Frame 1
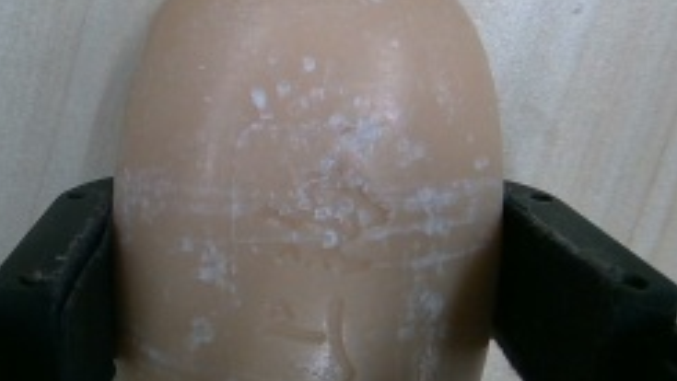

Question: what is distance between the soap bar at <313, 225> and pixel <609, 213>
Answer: Taking depth into account, the soap bar at <313, 225> and pixel <609, 213> are 7 cm apart.

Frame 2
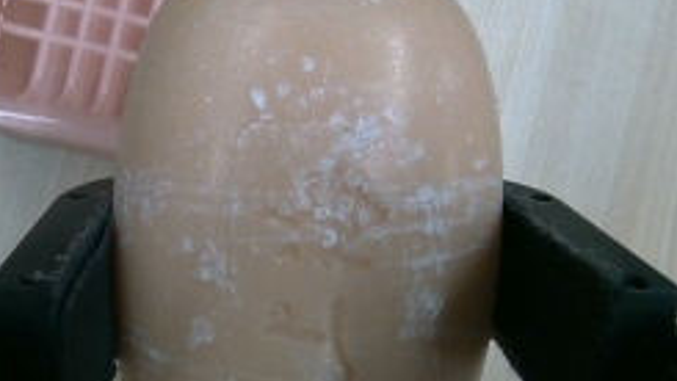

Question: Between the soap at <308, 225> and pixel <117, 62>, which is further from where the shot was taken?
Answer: Between pixel <117, 62> and the soap at <308, 225>, the greater distance from the camera belongs to pixel <117, 62>.

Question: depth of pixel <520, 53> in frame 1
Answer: The camera is separated from pixel <520, 53> in frame 1 by 11 cm.

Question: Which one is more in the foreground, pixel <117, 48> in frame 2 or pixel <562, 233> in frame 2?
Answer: Checking pixel <117, 48> in frame 2 against pixel <562, 233> in frame 2, the one with less depth is pixel <562, 233> in frame 2.

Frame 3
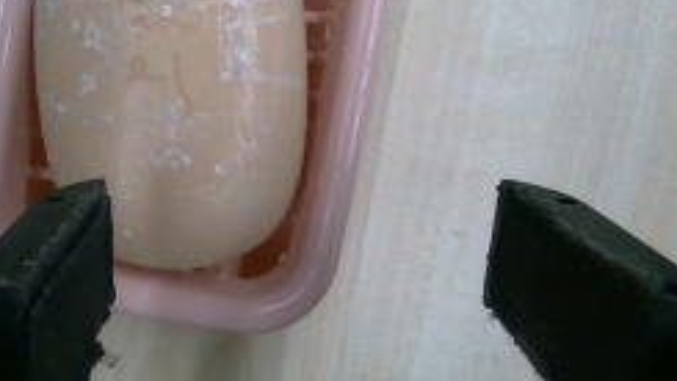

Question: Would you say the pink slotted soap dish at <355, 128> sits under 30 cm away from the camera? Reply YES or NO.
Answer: YES.

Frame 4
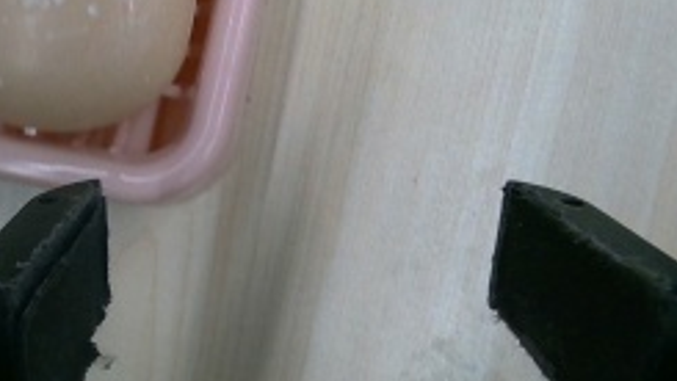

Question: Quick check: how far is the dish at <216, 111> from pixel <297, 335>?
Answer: The dish at <216, 111> and pixel <297, 335> are 7 cm apart.

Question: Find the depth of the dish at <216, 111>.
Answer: The depth of the dish at <216, 111> is 12 cm.

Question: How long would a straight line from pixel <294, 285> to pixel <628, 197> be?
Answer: Between pixel <294, 285> and pixel <628, 197>, the distance is 9 cm.

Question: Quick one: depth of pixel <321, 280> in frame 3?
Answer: The distance from the camera to pixel <321, 280> in frame 3 is 13 cm.

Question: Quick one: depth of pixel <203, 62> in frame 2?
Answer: Pixel <203, 62> in frame 2 has a depth from the camera of 7 cm.

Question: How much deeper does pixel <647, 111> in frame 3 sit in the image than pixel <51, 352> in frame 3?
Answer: Compared with pixel <51, 352> in frame 3, pixel <647, 111> in frame 3 is farther from the lens by 11 cm.

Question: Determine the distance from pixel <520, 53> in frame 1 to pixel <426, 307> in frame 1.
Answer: The distance of pixel <520, 53> in frame 1 from pixel <426, 307> in frame 1 is about 5 cm.

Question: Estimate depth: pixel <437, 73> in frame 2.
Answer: In camera coordinates, pixel <437, 73> in frame 2 has a depth of 8 cm.

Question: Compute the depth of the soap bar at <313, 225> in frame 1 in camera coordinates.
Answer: The range from the camera to the soap bar at <313, 225> in frame 1 is 7 cm.

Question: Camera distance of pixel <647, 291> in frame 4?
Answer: The range from the camera to pixel <647, 291> in frame 4 is 7 cm.

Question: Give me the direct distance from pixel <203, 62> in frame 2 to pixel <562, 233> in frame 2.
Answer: Between pixel <203, 62> in frame 2 and pixel <562, 233> in frame 2, the distance is 5 cm.

